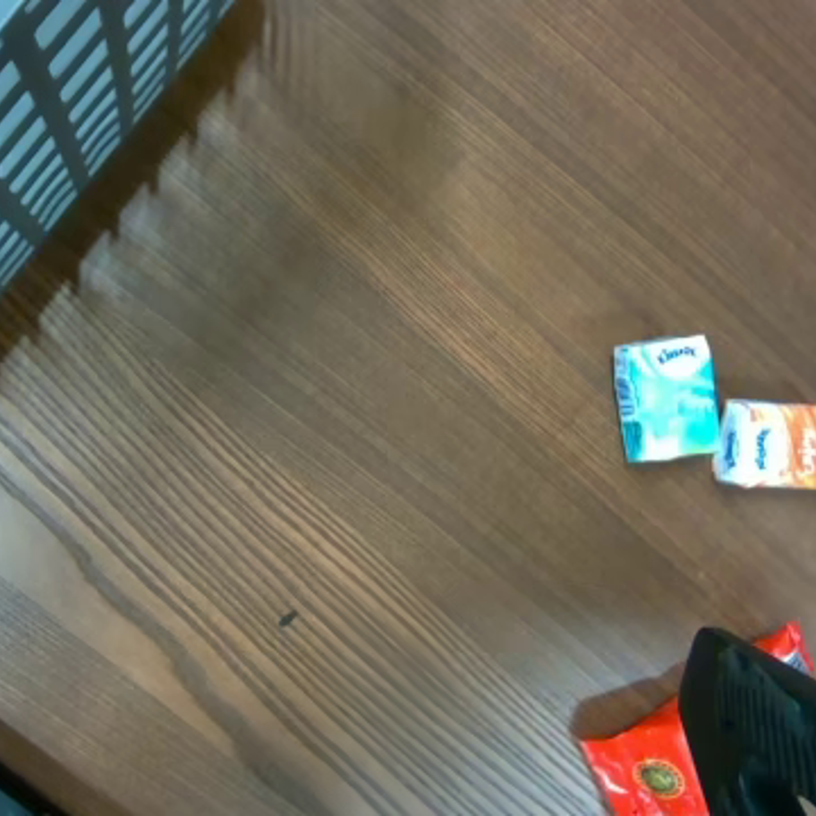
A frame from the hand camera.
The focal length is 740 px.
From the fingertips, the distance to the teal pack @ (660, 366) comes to 15.9 inches.
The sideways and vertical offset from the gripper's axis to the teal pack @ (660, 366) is 8.1 inches right and 3.8 inches down.
